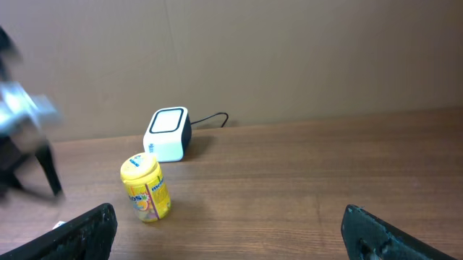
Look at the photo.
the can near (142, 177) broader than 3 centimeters yep
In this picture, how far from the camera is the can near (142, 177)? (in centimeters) About 32.6 centimeters.
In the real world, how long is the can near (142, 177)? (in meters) I make the can near (142, 177) about 0.104 meters.
